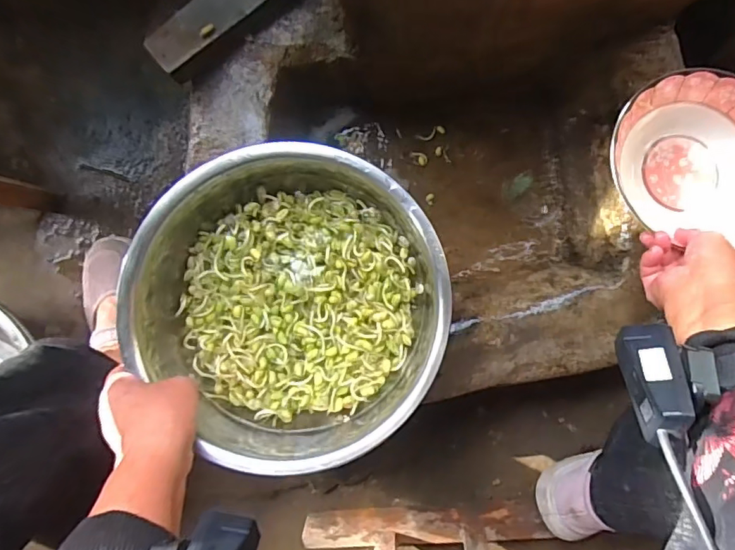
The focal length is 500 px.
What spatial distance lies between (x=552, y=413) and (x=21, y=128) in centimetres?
76.7

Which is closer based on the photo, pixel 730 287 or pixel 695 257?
pixel 730 287

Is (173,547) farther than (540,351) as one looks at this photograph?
No

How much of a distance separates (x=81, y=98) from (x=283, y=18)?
0.324 meters

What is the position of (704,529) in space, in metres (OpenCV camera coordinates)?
(0.166, 0.125, 0.234)

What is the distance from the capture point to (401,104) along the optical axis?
2.020 feet

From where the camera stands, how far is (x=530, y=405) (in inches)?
24.79

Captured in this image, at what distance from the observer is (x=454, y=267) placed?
2.020ft

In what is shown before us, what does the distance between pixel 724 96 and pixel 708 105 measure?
0.015m

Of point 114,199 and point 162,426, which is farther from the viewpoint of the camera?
point 114,199

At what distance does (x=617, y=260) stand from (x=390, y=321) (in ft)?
0.790

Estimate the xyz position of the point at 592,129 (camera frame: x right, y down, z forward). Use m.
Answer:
(0.255, -0.164, 0.533)

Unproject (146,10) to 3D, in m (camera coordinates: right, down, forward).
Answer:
(-0.275, -0.334, 0.647)

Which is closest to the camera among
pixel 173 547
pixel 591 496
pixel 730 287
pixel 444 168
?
pixel 173 547

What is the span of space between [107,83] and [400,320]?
50.6cm

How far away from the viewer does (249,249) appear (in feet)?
1.533

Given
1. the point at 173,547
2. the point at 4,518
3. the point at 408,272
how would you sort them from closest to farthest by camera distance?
the point at 173,547 < the point at 4,518 < the point at 408,272

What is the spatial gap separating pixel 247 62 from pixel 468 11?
0.233 metres

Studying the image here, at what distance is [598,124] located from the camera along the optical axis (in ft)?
1.712

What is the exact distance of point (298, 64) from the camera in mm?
531

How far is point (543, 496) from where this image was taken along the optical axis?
22.92 inches

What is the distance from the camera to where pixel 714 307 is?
318mm

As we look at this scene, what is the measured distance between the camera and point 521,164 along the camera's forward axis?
1.992 feet
